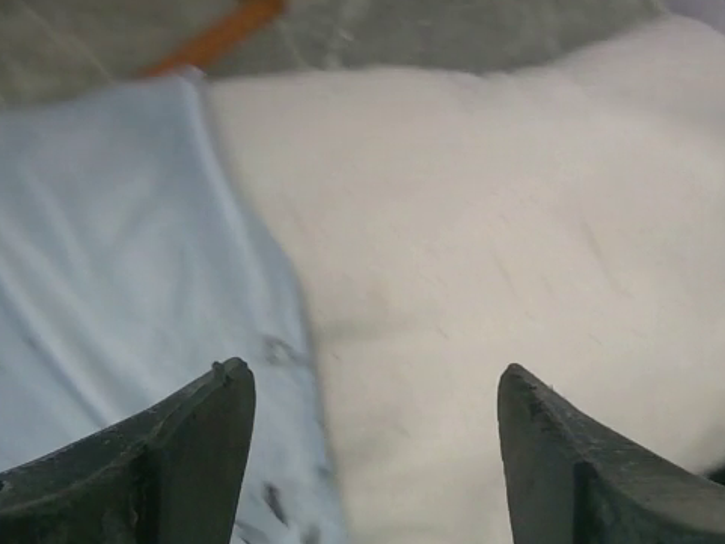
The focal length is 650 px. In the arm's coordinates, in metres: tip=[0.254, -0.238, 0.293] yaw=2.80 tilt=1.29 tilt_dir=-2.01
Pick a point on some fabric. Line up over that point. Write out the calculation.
Fabric: at (23, 264)
Going straight down, the gripper lands at: (298, 439)
Error right in the picture ≈ -0.103 m
Error up in the picture ≈ 0.057 m
Picture right, in the arm's axes = (cos(yaw), sin(yaw)) = (cos(2.80), sin(2.80)) = (-0.942, 0.335)
Picture up, in the arm's axes = (-sin(yaw), cos(yaw)) = (-0.335, -0.942)
Move = error right × picture right + error up × picture up = -0.103 × (-0.942, 0.335) + 0.057 × (-0.335, -0.942) = (0.078, -0.088) m
Goal = tip + move = (0.254, -0.238) + (0.078, -0.088) = (0.332, -0.326) m
Length of the move = √(0.078² + (-0.088)²) = 0.118 m
Lined up to begin with (within 0.02 m)? 0.118 ≥ 0.02, so no
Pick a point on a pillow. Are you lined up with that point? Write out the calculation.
Pillow: at (578, 217)
Going straight down, the gripper lands at: (298, 439)
Error right in the picture ≈ 0.123 m
Error up in the picture ≈ 0.111 m
Picture right, in the arm's axes = (cos(yaw), sin(yaw)) = (cos(2.80), sin(2.80)) = (-0.942, 0.335)
Picture up, in the arm's axes = (-sin(yaw), cos(yaw)) = (-0.335, -0.942)
Move = error right × picture right + error up × picture up = 0.123 × (-0.942, 0.335) + 0.111 × (-0.335, -0.942) = (-0.153, -0.063) m
Goal = tip + move = (0.254, -0.238) + (-0.153, -0.063) = (0.101, -0.301) m
Length of the move = √((-0.153)² + (-0.063)²) = 0.165 m
Lined up (within 0.02 m)? 0.165 ≥ 0.02, so no
